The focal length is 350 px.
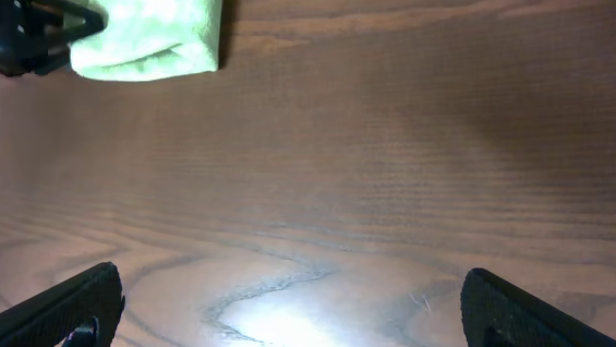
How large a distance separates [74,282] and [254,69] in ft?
0.838

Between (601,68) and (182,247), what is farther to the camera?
(182,247)

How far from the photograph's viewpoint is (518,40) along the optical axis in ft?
0.795

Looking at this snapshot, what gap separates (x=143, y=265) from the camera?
0.307 m

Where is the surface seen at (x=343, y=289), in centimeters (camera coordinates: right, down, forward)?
(2.5, 8.1, 25.2)

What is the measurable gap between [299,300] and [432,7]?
9.37 inches

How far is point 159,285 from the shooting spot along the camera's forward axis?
0.298 metres

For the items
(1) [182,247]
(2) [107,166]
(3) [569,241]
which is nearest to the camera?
(3) [569,241]

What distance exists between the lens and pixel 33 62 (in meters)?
0.314

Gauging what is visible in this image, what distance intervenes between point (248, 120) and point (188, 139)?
2.41 inches

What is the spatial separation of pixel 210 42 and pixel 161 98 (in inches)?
3.00

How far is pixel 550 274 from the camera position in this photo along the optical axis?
21.7 centimetres

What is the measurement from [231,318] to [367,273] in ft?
0.368

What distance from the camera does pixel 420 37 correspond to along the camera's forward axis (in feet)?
0.865

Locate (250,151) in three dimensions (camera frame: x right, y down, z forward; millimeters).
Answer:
(-48, -19, 292)

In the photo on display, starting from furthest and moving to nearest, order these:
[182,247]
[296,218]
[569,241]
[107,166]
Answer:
1. [107,166]
2. [182,247]
3. [296,218]
4. [569,241]

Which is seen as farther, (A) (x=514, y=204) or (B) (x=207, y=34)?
(B) (x=207, y=34)

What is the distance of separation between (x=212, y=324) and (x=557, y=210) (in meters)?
0.253

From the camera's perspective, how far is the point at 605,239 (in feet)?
0.694

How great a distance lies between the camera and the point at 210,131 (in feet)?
1.009

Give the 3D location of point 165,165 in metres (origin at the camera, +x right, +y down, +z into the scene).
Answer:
(-0.131, -0.007, 0.317)

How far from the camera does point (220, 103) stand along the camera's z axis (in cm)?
30.9

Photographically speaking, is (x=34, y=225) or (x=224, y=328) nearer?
(x=224, y=328)
